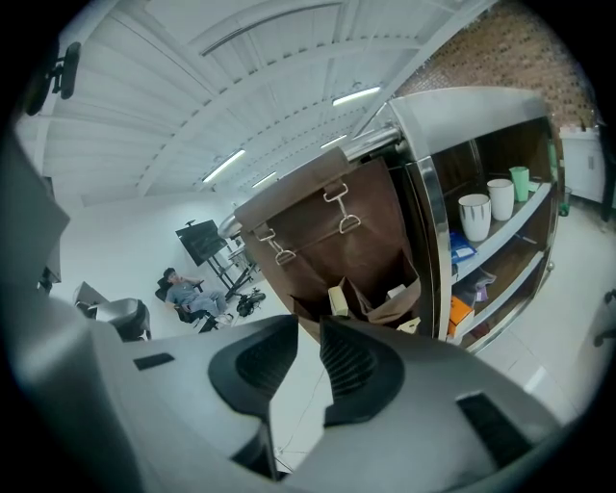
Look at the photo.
The camera is separated from the point at (226, 317) by 2.1 meters.
The camera's distance to the point at (313, 122) comes out to 3.3 meters.
Measured point to point, the point at (311, 259) and the point at (291, 144) are 4.8 meters apart.
